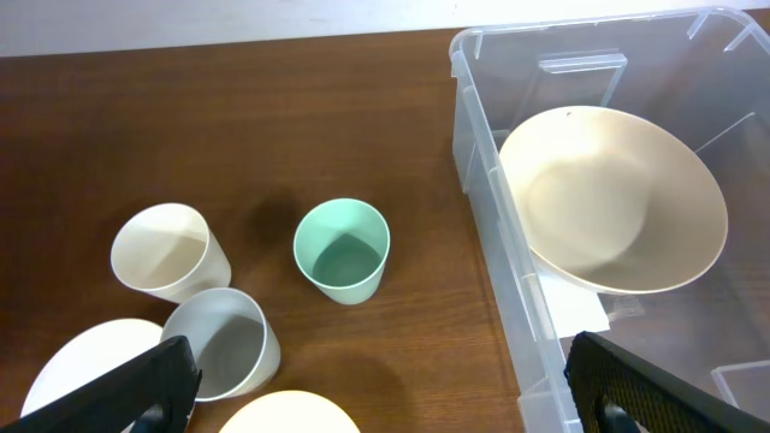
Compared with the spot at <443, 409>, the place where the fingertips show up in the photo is higher.
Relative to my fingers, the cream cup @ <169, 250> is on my left.
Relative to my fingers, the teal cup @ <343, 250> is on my left.
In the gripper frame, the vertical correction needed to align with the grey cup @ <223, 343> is 17.9 centimeters down.
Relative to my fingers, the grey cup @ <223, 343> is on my left.
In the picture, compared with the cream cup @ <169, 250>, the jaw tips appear lower.
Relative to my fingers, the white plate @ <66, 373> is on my left.
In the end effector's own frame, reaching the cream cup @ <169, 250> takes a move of 20.2 centimeters to the left, 11.5 centimeters down and 24.0 centimeters forward.
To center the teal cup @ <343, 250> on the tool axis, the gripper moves 4.1 centimeters to the left and 12.6 centimeters down.
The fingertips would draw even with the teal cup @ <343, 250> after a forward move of 26.0 centimeters.
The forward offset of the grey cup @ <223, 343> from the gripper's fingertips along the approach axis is 18.9 centimeters.
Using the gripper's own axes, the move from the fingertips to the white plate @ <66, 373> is 25.8 centimeters to the left, 17.9 centimeters down and 15.4 centimeters forward.
